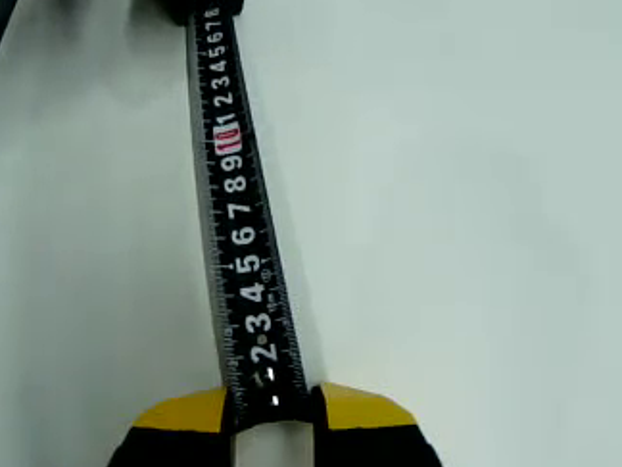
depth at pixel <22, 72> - 18.4 cm
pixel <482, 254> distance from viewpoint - 15.1 cm
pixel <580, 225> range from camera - 15.5 cm
